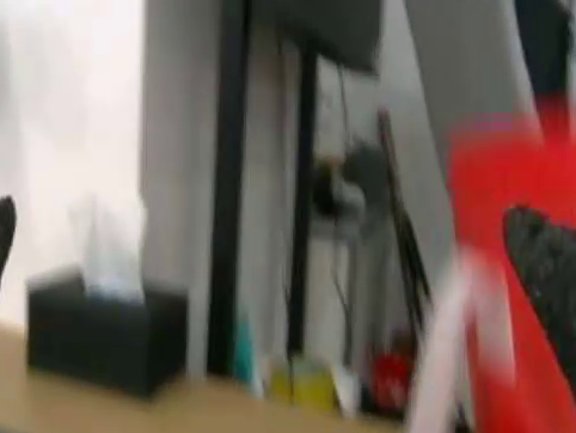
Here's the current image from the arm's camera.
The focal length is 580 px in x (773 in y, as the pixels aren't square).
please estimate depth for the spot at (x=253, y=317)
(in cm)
128.5 centimetres

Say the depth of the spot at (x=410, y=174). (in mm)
2933 millimetres

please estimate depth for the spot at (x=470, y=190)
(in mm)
217 millimetres

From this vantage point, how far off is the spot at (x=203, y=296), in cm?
109.8 centimetres

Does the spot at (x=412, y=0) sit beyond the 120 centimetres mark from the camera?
yes

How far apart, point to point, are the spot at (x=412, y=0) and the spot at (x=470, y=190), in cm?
173.5 centimetres

